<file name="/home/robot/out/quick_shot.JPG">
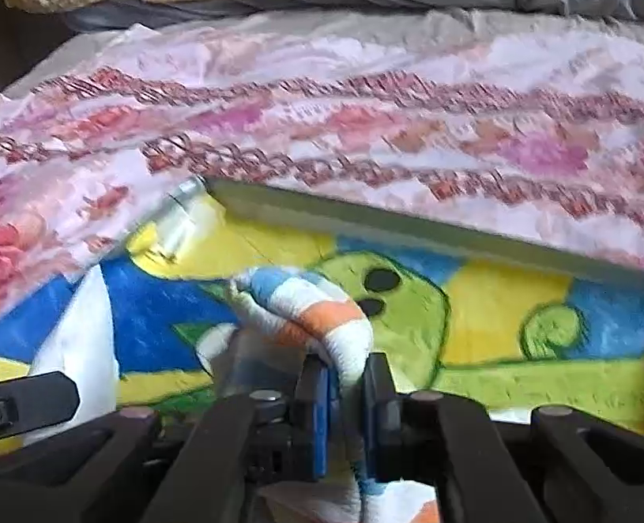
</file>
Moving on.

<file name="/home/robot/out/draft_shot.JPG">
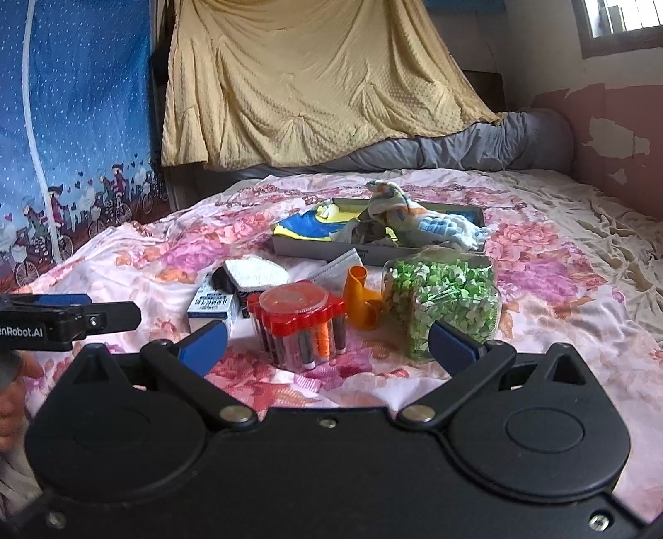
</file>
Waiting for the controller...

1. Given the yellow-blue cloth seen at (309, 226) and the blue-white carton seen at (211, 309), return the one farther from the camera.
yellow-blue cloth
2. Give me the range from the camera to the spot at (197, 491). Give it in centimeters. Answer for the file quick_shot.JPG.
7.1
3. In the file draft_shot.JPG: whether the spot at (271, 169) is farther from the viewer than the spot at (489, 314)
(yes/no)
Yes.
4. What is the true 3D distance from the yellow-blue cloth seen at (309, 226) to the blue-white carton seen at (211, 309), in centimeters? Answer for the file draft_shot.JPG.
33.2
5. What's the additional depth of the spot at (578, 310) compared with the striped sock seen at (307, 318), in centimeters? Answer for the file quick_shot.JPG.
16.8
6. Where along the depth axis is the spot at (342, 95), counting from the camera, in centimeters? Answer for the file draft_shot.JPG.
138.1
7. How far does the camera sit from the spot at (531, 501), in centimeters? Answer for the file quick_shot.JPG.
6.6
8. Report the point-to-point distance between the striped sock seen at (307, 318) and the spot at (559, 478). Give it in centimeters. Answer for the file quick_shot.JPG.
7.7
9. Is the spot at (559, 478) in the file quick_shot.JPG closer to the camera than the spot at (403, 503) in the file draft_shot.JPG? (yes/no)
No.
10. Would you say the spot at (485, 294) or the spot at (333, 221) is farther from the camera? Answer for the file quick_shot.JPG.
spot at (333, 221)
